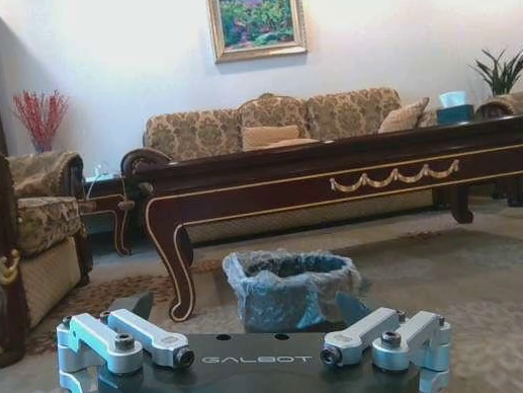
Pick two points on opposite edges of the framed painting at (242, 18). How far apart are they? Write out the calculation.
Physical size ≈ 77.8 cm
Edge pixels: (211, 22), (301, 12)
Size in pixels = √((301 - 211)² + (22 - 12)²) = 91 px
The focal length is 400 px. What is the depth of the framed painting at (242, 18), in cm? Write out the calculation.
Distance = focal length · physical size / size in pixels = 400 · 77.8 / 91 = 342.0 cm
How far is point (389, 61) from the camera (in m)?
3.48
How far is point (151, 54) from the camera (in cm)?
330.7
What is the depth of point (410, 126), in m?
2.72
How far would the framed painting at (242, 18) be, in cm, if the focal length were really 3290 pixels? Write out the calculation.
Distance = focal length · physical size / size in pixels = 3290 · 77.8 / 91 = 2812.8 cm
